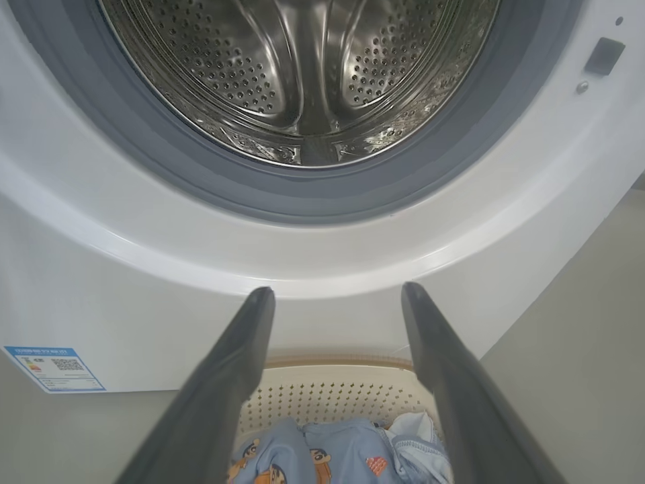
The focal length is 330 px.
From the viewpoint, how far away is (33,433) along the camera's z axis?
0.408 m

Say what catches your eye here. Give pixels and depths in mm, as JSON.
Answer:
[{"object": "grey gasket", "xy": [139, 154], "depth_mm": 245}, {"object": "drum", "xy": [300, 74], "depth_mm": 544}]

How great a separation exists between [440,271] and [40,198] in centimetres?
34.2

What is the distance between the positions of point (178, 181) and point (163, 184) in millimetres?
11

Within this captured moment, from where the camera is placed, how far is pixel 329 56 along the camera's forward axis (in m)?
0.528

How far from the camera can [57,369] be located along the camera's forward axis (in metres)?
0.380

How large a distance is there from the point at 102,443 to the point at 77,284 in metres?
0.253

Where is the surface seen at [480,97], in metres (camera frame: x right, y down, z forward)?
(0.124, -0.114, 0.255)

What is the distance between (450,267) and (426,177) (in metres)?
0.105

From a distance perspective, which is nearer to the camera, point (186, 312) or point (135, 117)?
point (135, 117)

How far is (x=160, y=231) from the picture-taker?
288mm

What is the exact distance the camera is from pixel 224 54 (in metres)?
0.499

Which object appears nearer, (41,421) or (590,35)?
(590,35)

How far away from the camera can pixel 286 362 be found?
1.230ft

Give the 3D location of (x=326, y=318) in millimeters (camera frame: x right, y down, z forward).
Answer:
(5, 85, 366)

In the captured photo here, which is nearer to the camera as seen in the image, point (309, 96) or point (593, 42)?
point (593, 42)

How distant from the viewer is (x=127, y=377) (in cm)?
40.8

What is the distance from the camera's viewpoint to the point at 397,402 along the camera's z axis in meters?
0.412
